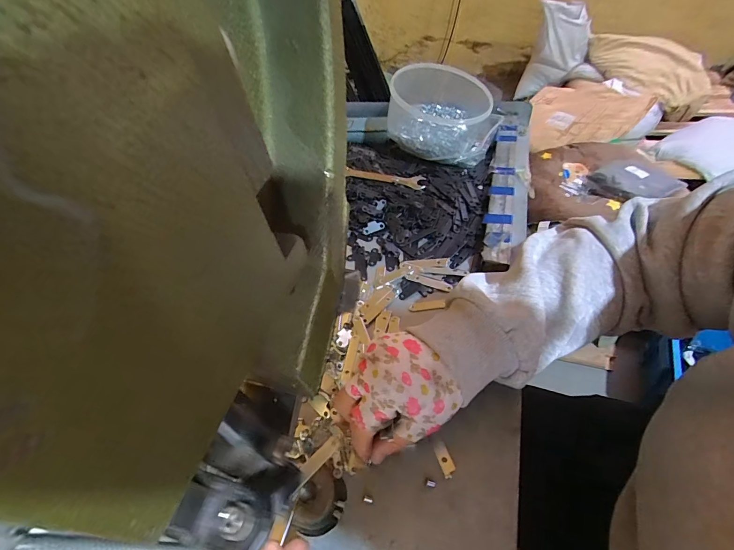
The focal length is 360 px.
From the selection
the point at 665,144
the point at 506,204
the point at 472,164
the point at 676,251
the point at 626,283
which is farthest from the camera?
the point at 665,144

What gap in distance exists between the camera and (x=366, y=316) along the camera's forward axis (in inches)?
15.31

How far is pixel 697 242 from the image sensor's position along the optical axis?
10.24 inches

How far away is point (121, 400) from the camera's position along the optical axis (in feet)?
0.278

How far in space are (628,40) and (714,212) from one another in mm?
2167

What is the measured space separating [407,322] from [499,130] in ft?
1.216

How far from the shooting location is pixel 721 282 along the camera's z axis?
24.9 centimetres

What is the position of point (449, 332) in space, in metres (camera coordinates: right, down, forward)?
(0.064, 0.045, 0.281)

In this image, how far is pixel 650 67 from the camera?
5.659 ft

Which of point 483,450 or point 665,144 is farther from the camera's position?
point 665,144

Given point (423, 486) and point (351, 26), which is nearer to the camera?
point (423, 486)

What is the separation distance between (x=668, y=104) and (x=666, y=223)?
186.5cm

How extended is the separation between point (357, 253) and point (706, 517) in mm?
361

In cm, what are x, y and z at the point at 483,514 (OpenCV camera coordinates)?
(8.5, 17.5, 26.4)

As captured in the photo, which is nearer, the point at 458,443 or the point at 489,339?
the point at 489,339

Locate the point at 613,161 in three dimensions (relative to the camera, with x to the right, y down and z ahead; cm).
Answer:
(63.6, -29.2, 93.2)

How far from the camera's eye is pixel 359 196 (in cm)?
51.1

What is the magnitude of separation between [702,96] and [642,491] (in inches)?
84.10

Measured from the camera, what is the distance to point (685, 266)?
0.880ft

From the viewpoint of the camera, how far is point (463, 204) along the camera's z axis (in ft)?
1.578

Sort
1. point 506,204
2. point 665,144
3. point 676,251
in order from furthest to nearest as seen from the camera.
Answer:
point 665,144
point 506,204
point 676,251

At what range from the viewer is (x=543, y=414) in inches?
17.43

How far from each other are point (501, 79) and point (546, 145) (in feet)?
3.242
